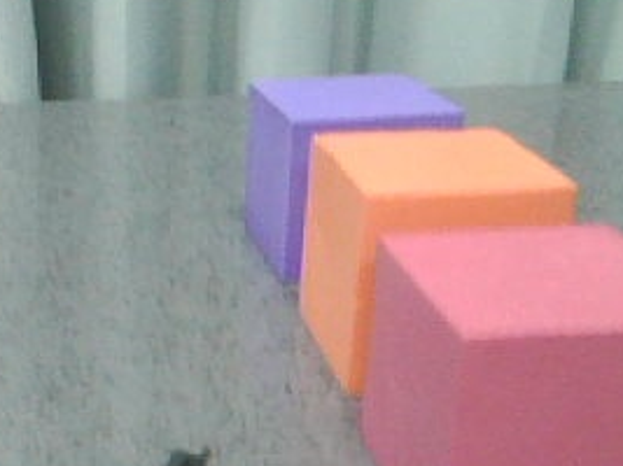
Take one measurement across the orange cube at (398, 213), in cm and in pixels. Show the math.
Actual size ≈ 7.8 cm
Edges: (299, 295), (500, 132)
Size in the image = √((500 − 299)² + (295 − 132)²) = 259 px
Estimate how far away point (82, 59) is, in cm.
64.6
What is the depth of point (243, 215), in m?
0.45
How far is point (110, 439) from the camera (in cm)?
30.1
